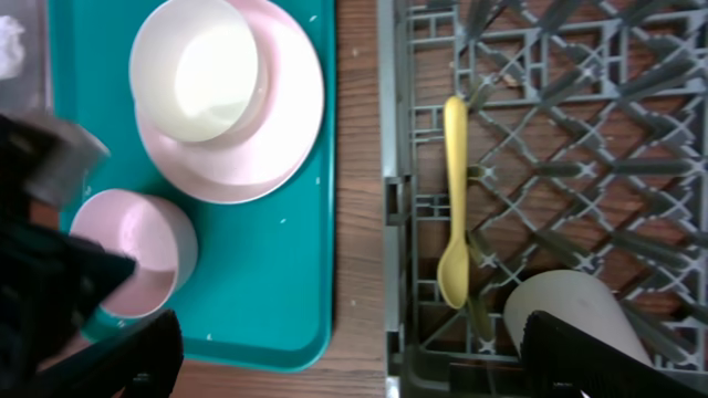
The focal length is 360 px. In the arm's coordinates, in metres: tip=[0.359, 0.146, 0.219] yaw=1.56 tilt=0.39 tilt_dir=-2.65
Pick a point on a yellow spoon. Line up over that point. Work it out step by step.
Yellow spoon: at (454, 266)
Where the gripper would land: (392, 238)
Error right in the picture ~ 0.040 m
Error up in the picture ~ -0.032 m
Picture right, in the arm's axes = (cos(yaw), sin(yaw)) = (cos(1.56), sin(1.56)) = (0.011, 1.000)
Picture up, in the arm's axes = (-sin(yaw), cos(yaw)) = (-1.000, 0.011)
Move = error right * picture right + error up * picture up = 0.040 * (0.011, 1.000) + (-0.032) * (-1.000, 0.011) = (0.032, 0.040) m
Target = tip + move = (0.359, 0.146) + (0.032, 0.040) = (0.391, 0.186) m
Length of the move = sqrt(0.032**2 + 0.040**2) = 0.051 m
Already lined up (within 0.02 m)? 0.051 >= 0.02, so no
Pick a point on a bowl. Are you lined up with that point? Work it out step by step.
Bowl: at (197, 65)
Where the gripper would land: (392, 238)
Error right in the picture ~ -0.197 m
Error up in the picture ~ 0.139 m
Picture right, in the arm's axes = (cos(yaw), sin(yaw)) = (cos(1.56), sin(1.56)) = (0.011, 1.000)
Picture up, in the arm's axes = (-sin(yaw), cos(yaw)) = (-1.000, 0.011)
Move = error right * picture right + error up * picture up = -0.197 * (0.011, 1.000) + 0.139 * (-1.000, 0.011) = (-0.141, -0.195) m
Target = tip + move = (0.359, 0.146) + (-0.141, -0.195) = (0.218, -0.049) m
Length of the move = sqrt((-0.141)**2 + (-0.195)**2) = 0.241 m
Lined up (within 0.02 m)? 0.241 >= 0.02, so no
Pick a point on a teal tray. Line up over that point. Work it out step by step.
Teal tray: at (251, 304)
Where the gripper would land: (392, 238)
Error right in the picture ~ -0.147 m
Error up in the picture ~ -0.093 m
Picture right, in the arm's axes = (cos(yaw), sin(yaw)) = (cos(1.56), sin(1.56)) = (0.011, 1.000)
Picture up, in the arm's axes = (-sin(yaw), cos(yaw)) = (-1.000, 0.011)
Move = error right * picture right + error up * picture up = -0.147 * (0.011, 1.000) + (-0.093) * (-1.000, 0.011) = (0.091, -0.148) m
Target = tip + move = (0.359, 0.146) + (0.091, -0.148) = (0.450, -0.002) m
Length of the move = sqrt(0.091**2 + (-0.148)**2) = 0.174 m
Already lined up (within 0.02 m)? 0.174 >= 0.02, so no
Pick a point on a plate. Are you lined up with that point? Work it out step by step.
Plate: at (227, 170)
Where the gripper would land: (392, 238)
Error right in the picture ~ -0.167 m
Error up in the picture ~ 0.038 m
Picture right, in the arm's axes = (cos(yaw), sin(yaw)) = (cos(1.56), sin(1.56)) = (0.011, 1.000)
Picture up, in the arm's axes = (-sin(yaw), cos(yaw)) = (-1.000, 0.011)
Move = error right * picture right + error up * picture up = -0.167 * (0.011, 1.000) + 0.038 * (-1.000, 0.011) = (-0.040, -0.167) m
Target = tip + move = (0.359, 0.146) + (-0.040, -0.167) = (0.319, -0.021) m
Length of the move = sqrt((-0.040)**2 + (-0.167)**2) = 0.172 m
Lined up (within 0.02 m)? 0.172 >= 0.02, so no
